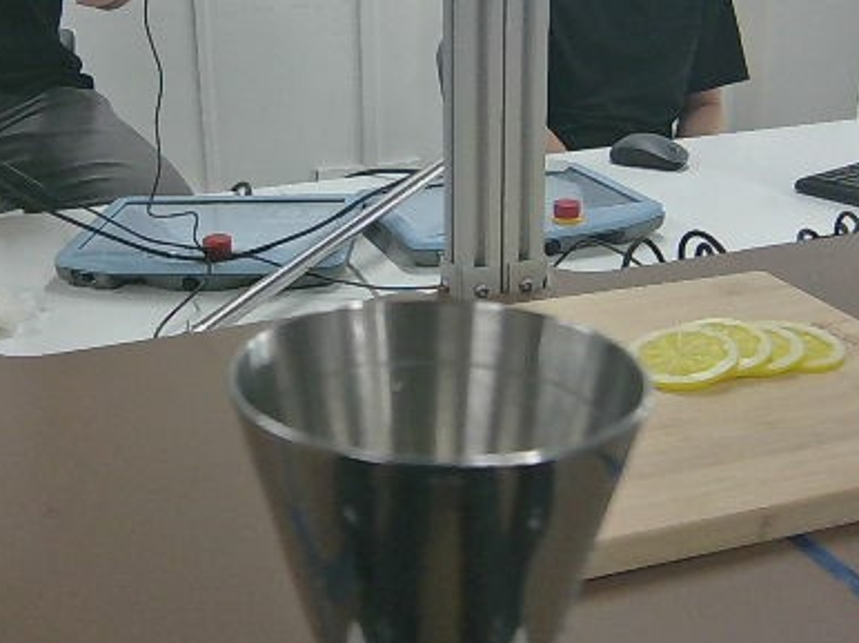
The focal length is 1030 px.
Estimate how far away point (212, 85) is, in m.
2.566
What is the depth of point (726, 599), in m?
0.398
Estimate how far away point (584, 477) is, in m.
0.193
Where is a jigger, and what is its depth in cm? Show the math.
Position in the image: (430, 543)
Endpoints: (270, 505), (606, 505)
Span in pixels = 606 - 270 = 336 px
True span: about 6.6 cm
Depth = focal length * true span / span in pixels = 1030 * 6.6 / 336 = 20.2 cm
